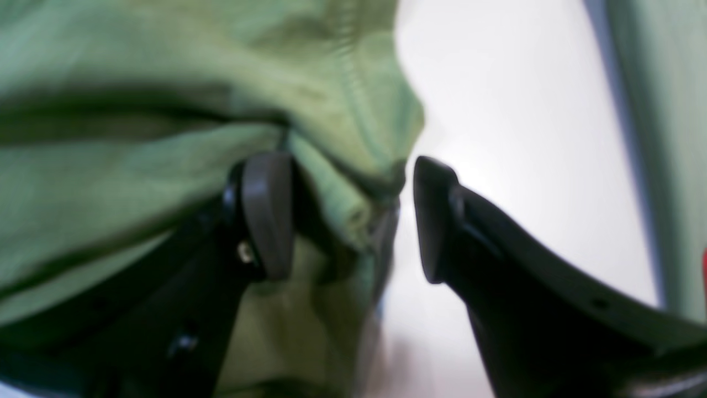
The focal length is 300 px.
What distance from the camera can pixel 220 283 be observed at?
0.257 feet

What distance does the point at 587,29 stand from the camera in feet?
0.477

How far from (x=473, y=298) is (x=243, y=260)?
0.209ft

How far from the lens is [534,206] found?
0.435ft

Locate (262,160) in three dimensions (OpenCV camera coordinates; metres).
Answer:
(-0.026, -0.011, 0.087)

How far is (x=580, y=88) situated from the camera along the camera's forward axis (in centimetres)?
14.1

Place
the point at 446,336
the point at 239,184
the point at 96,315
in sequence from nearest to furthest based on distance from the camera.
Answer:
the point at 96,315 < the point at 239,184 < the point at 446,336

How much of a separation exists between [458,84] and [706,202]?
0.126 m

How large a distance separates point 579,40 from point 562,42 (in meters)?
0.011

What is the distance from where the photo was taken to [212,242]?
7.4cm

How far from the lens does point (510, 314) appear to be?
0.066 m

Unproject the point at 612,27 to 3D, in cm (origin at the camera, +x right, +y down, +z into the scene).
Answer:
(13.0, -8.7, 15.0)

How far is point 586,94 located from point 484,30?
5.9cm

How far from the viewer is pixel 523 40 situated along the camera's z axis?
0.443ft

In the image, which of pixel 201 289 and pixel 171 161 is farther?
pixel 171 161

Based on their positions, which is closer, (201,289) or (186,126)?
(201,289)

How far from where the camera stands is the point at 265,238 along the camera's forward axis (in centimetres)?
8.4

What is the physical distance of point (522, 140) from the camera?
132 millimetres

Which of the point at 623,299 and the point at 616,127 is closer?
the point at 623,299

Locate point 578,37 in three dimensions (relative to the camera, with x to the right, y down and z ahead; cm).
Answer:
(10.6, -7.7, 14.3)

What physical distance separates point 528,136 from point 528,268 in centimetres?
9.4

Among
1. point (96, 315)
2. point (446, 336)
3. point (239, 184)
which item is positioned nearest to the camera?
point (96, 315)

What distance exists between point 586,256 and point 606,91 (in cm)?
8.1
